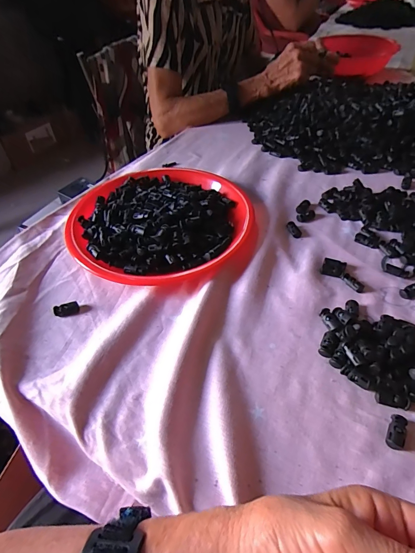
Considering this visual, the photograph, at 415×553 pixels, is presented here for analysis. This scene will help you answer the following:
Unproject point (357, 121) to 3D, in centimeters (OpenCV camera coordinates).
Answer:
(26.6, -27.4, 58.3)

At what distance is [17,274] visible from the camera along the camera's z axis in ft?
1.346

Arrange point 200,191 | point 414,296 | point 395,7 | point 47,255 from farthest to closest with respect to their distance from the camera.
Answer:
point 395,7 > point 200,191 > point 47,255 > point 414,296

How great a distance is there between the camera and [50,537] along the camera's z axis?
21.2cm

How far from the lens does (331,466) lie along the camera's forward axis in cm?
27.0

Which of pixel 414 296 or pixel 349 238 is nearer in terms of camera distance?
pixel 414 296

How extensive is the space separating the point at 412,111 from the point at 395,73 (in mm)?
407

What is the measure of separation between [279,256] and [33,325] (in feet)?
1.005

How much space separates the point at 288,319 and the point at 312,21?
1.377 metres

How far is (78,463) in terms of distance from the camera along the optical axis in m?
0.313

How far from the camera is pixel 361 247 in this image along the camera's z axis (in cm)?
44.1

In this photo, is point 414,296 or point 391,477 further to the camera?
point 414,296

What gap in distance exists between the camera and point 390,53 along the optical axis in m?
0.825

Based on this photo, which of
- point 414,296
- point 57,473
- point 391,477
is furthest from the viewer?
point 414,296

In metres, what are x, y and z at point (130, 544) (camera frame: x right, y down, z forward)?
(-0.046, 0.160, 0.196)

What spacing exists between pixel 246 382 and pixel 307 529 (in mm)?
154

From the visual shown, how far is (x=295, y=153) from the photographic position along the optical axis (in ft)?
1.953

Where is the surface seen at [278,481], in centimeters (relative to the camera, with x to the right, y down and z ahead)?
(5.7, 16.5, 26.4)

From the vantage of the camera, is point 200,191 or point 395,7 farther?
point 395,7

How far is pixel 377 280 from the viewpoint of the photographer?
401 mm

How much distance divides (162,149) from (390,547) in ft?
2.065

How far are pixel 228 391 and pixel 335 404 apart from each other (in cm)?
9.9

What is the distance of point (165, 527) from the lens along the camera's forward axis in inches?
8.03
